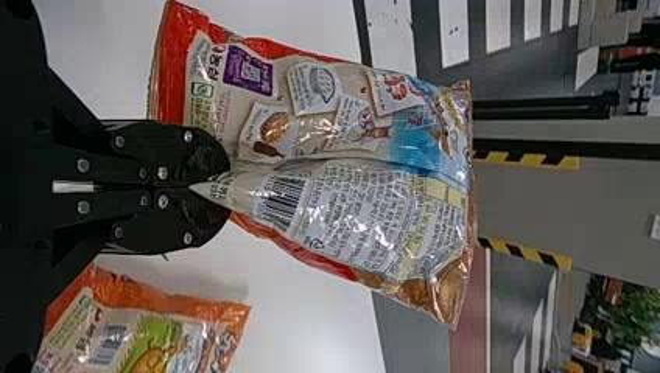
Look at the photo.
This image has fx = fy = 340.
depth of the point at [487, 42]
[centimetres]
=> 262.4
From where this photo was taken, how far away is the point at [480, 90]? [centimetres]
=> 265.8
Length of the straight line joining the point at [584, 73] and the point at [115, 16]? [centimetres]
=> 712.6
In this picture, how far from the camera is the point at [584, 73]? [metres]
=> 5.628
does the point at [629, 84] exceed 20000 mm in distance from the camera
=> No.
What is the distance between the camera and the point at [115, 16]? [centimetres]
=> 26.8
